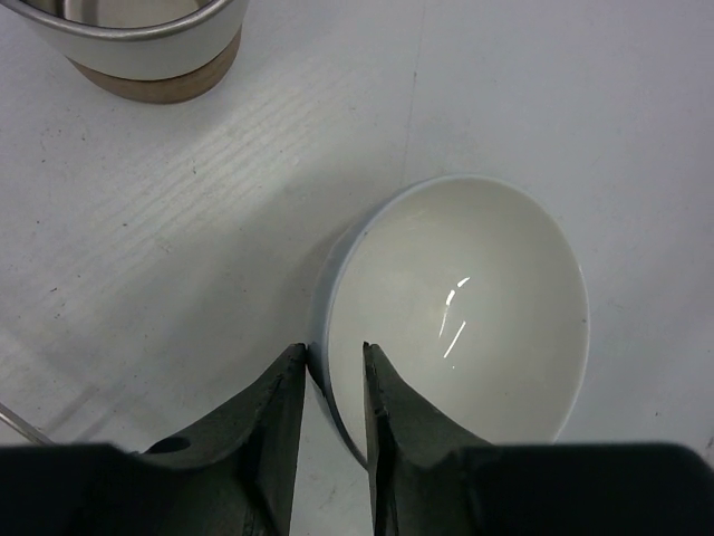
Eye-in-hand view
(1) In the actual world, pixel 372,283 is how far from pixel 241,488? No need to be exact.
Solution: 14 centimeters
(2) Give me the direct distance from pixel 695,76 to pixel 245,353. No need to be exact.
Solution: 30 centimeters
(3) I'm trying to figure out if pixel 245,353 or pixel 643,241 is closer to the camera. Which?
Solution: pixel 245,353
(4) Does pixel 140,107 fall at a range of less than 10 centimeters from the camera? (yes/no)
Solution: no
